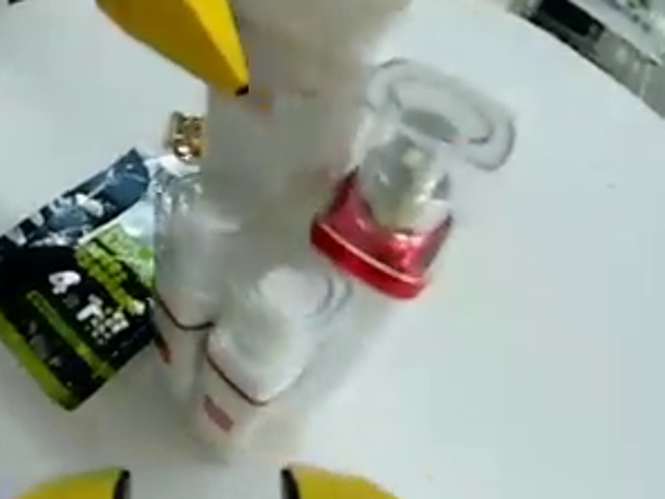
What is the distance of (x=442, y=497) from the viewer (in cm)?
20.9

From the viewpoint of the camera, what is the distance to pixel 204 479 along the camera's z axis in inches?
7.20

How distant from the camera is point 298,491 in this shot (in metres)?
0.096

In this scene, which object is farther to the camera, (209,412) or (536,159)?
(536,159)

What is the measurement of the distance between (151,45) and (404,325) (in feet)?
0.685

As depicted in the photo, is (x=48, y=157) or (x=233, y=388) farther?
(x=48, y=157)

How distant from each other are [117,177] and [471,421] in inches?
10.28

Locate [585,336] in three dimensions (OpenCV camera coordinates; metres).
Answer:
(0.195, 0.061, 0.314)

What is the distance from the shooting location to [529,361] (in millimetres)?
283

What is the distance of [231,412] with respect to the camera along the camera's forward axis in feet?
0.484

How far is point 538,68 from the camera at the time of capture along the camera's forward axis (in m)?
0.685

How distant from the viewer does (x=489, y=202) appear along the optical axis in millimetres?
379

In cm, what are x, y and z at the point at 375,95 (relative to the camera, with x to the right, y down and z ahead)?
(1.2, -3.8, 11.4)

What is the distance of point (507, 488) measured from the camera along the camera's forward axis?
0.728 ft

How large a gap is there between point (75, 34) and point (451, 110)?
0.444m

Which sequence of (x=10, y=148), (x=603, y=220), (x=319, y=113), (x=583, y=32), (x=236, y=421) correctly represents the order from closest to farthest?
(x=319, y=113), (x=236, y=421), (x=10, y=148), (x=603, y=220), (x=583, y=32)

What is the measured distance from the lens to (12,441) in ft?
0.527

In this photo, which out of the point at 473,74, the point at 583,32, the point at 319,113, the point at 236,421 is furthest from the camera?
the point at 583,32

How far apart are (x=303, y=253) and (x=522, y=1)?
2.686 meters

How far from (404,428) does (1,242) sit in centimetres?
24.6

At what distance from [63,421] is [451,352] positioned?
21.1cm

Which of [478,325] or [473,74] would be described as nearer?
[478,325]

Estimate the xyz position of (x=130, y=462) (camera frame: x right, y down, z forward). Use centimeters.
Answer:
(-8.3, 9.4, 17.6)
